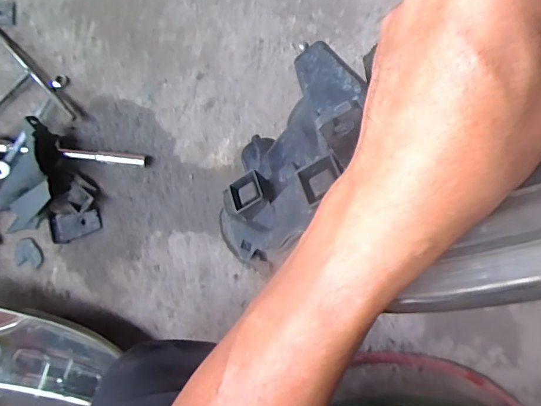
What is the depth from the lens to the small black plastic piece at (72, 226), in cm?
57.5
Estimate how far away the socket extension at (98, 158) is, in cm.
57.3
